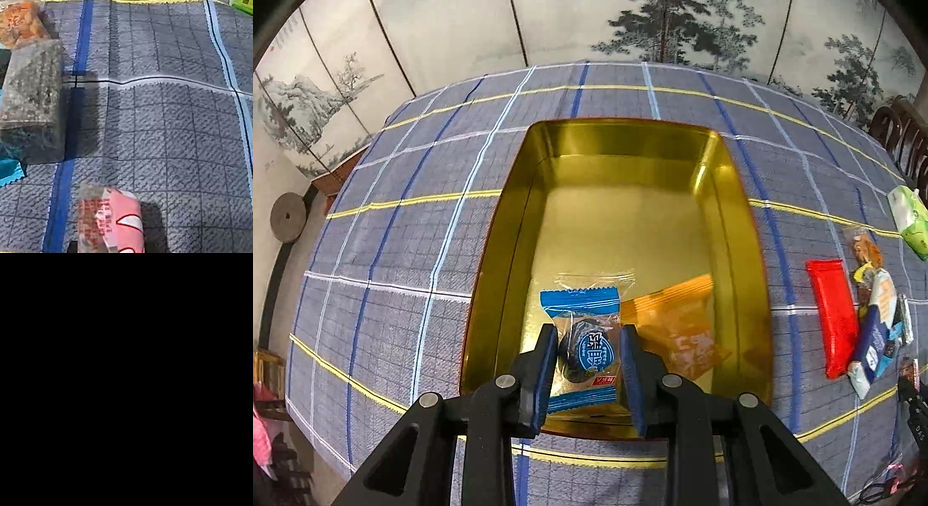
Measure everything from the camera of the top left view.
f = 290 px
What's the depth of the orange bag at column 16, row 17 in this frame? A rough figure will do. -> 7 in
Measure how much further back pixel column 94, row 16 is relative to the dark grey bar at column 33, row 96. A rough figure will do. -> 4 in
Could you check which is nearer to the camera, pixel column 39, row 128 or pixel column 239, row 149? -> pixel column 39, row 128
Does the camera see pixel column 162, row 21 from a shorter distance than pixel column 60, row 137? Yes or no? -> no
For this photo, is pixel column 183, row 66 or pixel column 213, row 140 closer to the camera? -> pixel column 213, row 140
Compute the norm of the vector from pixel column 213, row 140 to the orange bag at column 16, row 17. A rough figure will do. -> 6 in
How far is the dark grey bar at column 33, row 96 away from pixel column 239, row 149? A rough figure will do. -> 4 in
